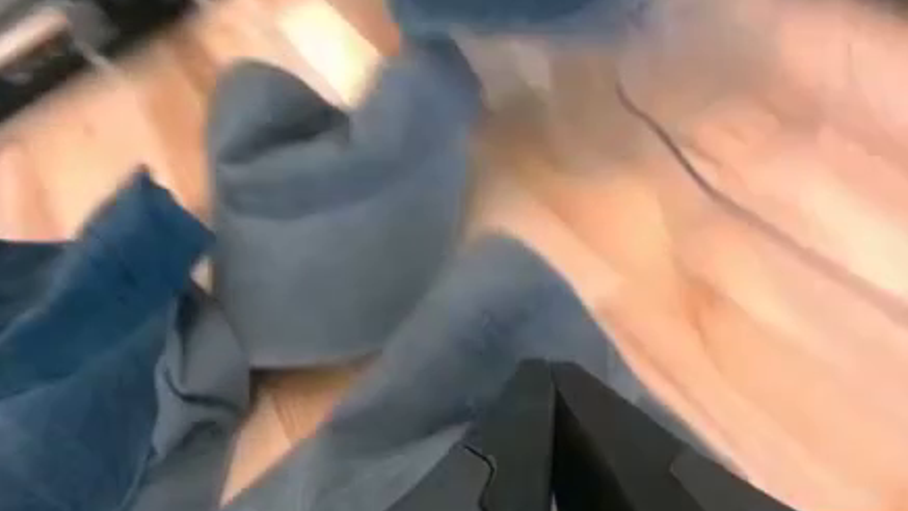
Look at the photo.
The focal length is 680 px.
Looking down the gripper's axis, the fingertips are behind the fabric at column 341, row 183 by 9 in.
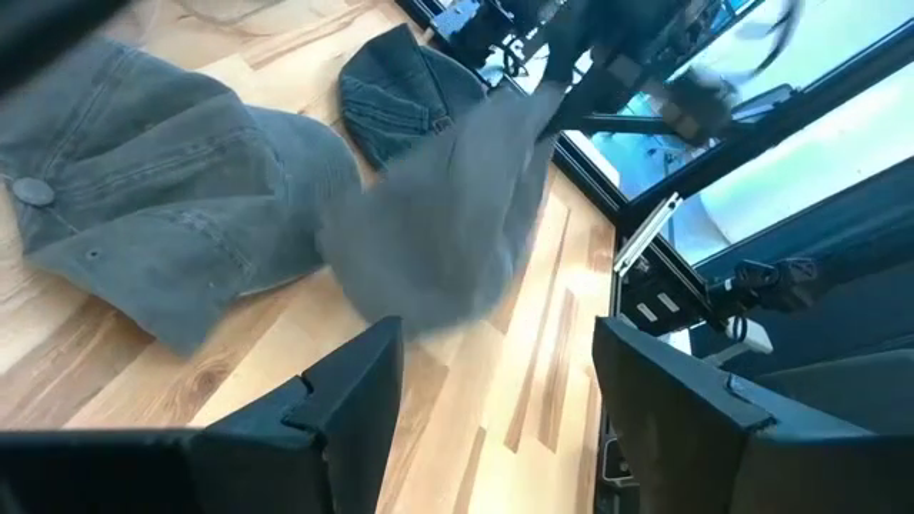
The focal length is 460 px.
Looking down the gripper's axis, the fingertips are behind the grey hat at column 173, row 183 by 7 in.
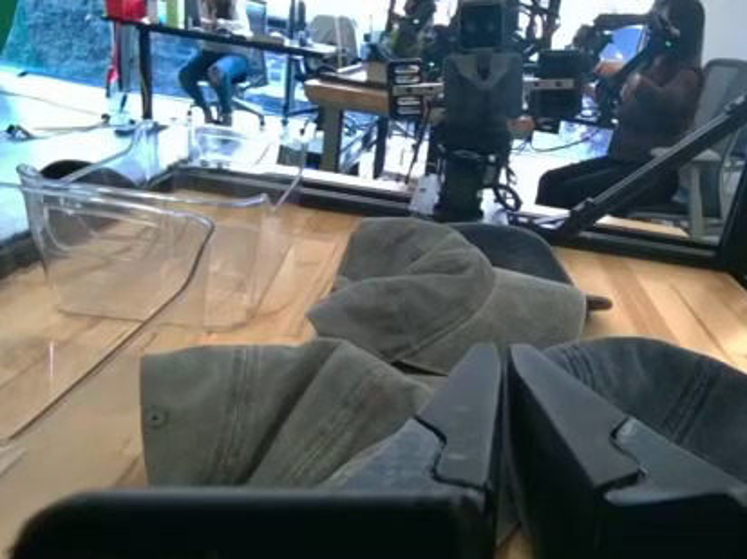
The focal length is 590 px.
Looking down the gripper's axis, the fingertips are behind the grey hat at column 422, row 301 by 12 in.
